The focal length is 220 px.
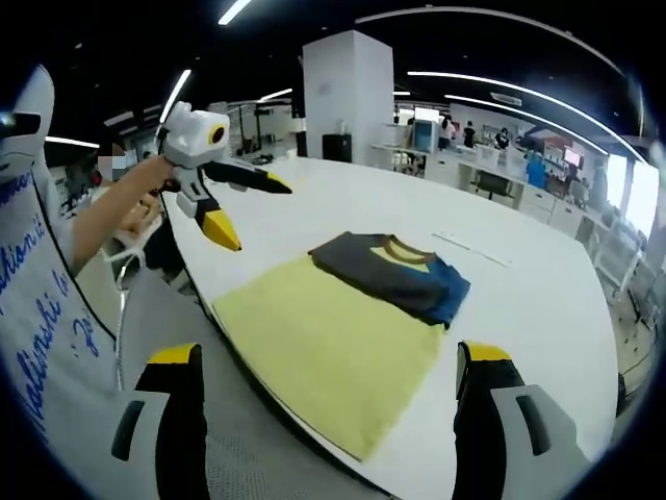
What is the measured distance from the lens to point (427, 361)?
272 millimetres

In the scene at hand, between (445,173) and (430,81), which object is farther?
(430,81)

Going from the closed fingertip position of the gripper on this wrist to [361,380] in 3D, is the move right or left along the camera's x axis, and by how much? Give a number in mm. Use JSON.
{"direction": "right", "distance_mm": 33}

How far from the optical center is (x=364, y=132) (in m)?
2.756

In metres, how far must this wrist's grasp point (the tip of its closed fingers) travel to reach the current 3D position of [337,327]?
0.225

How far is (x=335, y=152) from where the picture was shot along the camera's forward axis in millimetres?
2784

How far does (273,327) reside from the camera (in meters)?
0.342

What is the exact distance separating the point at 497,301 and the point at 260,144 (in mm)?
6584

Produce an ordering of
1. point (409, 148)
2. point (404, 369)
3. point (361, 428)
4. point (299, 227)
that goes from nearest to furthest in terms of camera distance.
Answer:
point (361, 428)
point (404, 369)
point (299, 227)
point (409, 148)

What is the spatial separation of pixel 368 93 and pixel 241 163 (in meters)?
3.133

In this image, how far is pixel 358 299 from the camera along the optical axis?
39.5 cm

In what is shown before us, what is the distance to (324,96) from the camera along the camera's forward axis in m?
2.713

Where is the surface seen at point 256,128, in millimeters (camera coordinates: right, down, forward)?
(-2122, -3564, 5507)

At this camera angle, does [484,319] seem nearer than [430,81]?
Yes

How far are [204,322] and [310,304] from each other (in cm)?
20.9

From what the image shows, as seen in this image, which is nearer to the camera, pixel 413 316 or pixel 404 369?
pixel 404 369

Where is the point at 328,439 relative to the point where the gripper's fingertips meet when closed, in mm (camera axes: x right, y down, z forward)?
(-12, 168, 62)

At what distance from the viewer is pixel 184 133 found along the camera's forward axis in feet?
0.619

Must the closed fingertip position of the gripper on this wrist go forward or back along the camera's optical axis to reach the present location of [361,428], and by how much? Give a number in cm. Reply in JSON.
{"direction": "forward", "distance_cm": 7.2}

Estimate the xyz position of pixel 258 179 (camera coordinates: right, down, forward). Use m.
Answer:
(-0.104, -0.104, 0.302)

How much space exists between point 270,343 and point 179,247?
480 mm

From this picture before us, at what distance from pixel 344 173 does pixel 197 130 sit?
1078 millimetres

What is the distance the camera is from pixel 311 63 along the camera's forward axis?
251.8 centimetres

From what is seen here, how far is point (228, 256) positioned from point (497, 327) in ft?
2.055

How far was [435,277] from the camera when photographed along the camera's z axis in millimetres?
427

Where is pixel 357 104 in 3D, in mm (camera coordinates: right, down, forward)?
(384, -1959, 2482)

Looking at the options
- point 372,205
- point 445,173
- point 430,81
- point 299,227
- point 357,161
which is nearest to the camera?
point 299,227
